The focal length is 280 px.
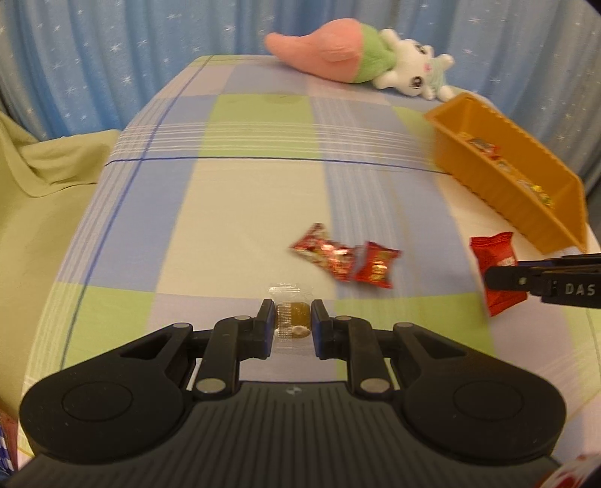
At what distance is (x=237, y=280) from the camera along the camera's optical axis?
22.1 cm

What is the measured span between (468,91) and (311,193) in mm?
659

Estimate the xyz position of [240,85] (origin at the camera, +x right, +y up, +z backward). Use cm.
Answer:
(-9.4, 27.3, -44.1)

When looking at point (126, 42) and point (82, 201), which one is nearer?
point (126, 42)

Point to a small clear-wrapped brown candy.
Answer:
[292,319]

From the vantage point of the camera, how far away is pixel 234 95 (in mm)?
412

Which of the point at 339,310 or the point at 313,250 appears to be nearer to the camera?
the point at 339,310

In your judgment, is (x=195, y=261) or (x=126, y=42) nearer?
(x=195, y=261)

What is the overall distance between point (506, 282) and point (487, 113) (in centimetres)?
35.6

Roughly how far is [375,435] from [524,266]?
186 mm

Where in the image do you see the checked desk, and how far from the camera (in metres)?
(233, 210), 0.265 metres

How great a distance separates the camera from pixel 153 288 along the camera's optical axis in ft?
0.688

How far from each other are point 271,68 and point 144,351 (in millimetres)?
573

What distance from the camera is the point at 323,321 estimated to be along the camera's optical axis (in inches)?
4.22

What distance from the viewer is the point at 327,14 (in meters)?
0.572

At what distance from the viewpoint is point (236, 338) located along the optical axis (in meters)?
0.085

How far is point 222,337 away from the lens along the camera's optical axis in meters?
0.085

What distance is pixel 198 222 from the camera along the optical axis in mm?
255

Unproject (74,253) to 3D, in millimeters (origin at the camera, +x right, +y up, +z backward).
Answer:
(-221, -15, -219)
